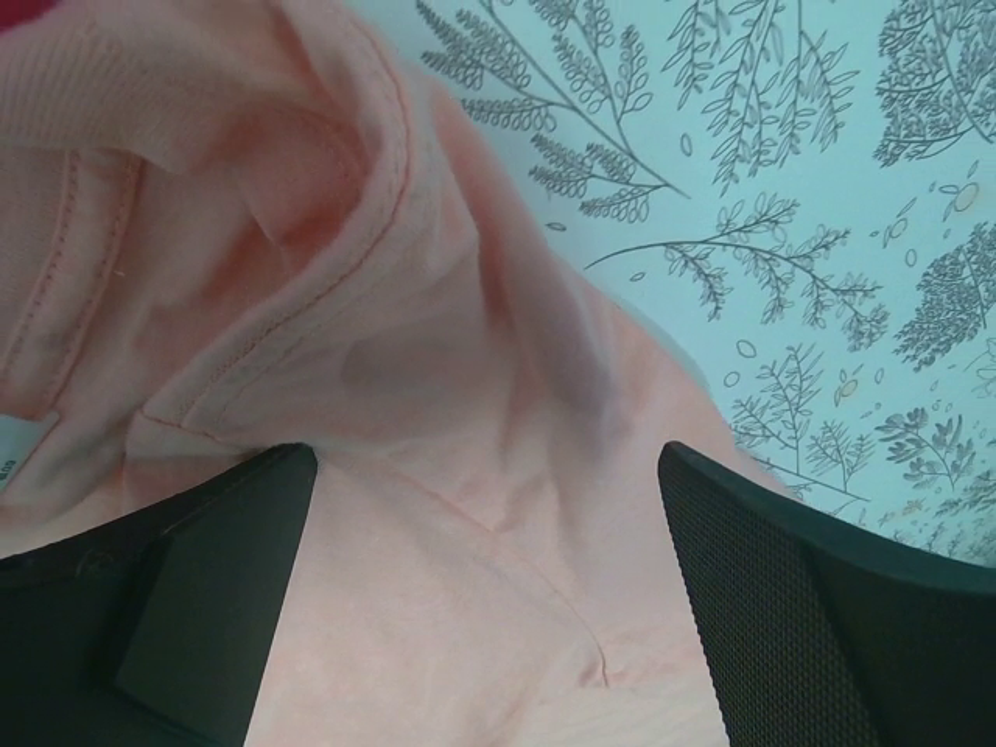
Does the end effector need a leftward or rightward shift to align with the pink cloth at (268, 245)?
Left, no doubt.
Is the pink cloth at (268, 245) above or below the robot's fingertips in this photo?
In the photo, the pink cloth at (268, 245) is above the robot's fingertips.
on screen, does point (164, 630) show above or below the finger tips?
In the image, point (164, 630) is below the finger tips.
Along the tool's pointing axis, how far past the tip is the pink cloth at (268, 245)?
About 0.6 inches along the axis.
